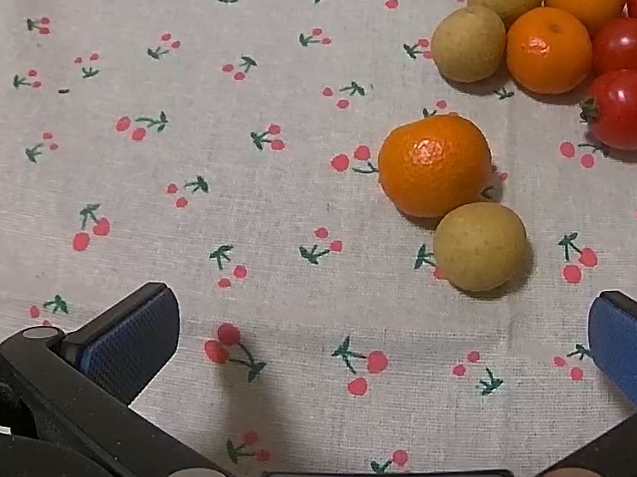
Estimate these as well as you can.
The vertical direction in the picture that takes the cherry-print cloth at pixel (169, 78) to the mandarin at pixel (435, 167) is down.
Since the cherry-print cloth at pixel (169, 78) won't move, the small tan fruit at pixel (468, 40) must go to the left in the image to meet it.
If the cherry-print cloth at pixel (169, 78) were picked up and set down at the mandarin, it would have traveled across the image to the right.
